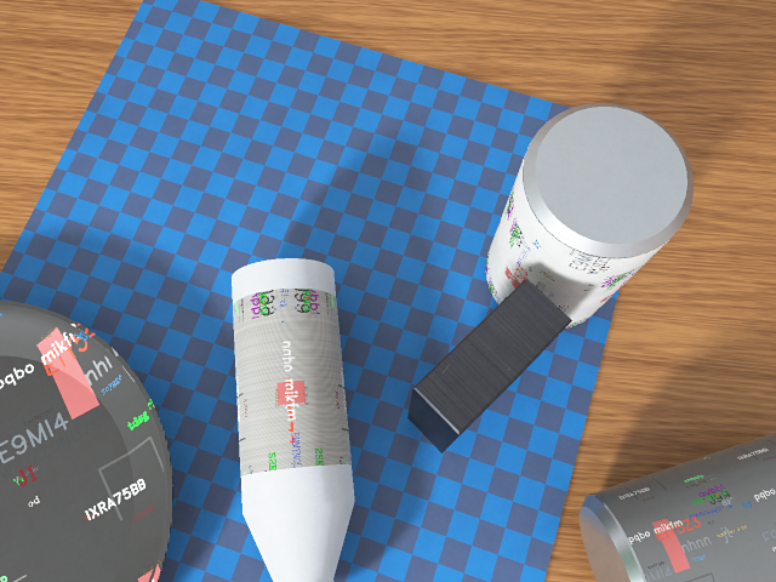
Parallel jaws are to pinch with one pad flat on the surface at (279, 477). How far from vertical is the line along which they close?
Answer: 10 degrees.
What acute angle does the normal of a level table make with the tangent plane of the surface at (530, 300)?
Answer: 90 degrees.
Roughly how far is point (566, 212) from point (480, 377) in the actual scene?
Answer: 7.1 centimetres.
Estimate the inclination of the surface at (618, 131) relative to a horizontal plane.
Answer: 0 degrees.
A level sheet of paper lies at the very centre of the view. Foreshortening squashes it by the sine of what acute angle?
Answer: 73 degrees.
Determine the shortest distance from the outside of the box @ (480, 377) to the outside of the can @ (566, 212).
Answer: 1.1 centimetres.
